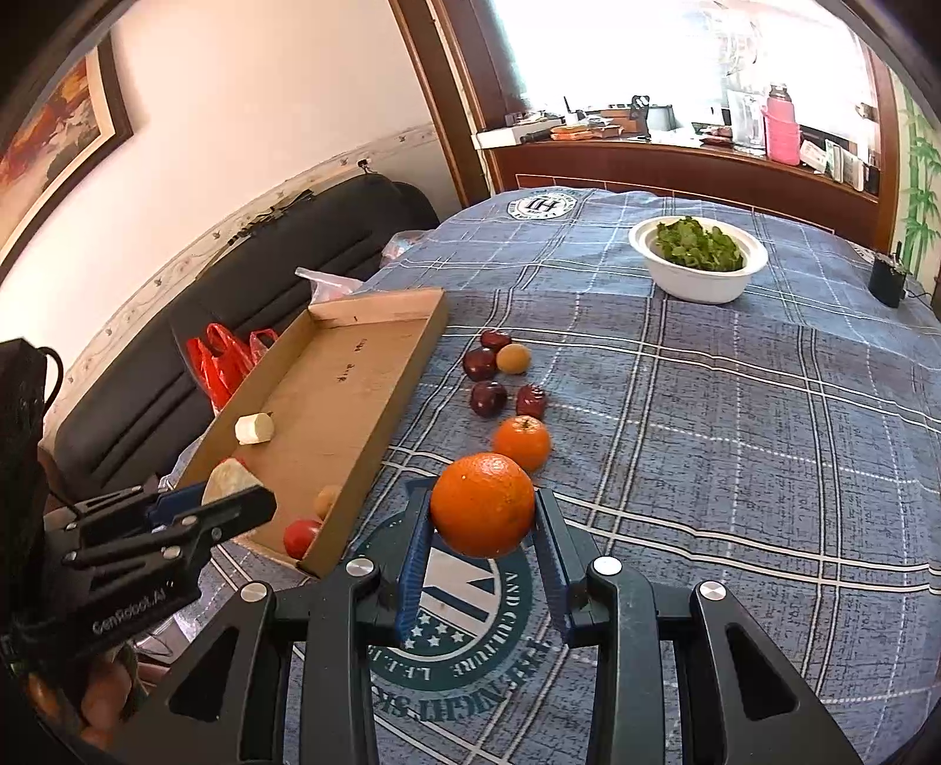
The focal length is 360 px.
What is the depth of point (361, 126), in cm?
113.3
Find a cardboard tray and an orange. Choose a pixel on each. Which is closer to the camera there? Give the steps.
Cardboard tray: at (338, 378), depth ≈ 35.4 cm
Orange: at (481, 498), depth ≈ 10.3 cm
Depths: 10.3 < 35.4
Closer to the camera: orange
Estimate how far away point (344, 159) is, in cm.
116.0
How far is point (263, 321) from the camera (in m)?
1.004
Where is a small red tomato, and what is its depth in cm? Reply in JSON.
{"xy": [302, 532], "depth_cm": 20.4}
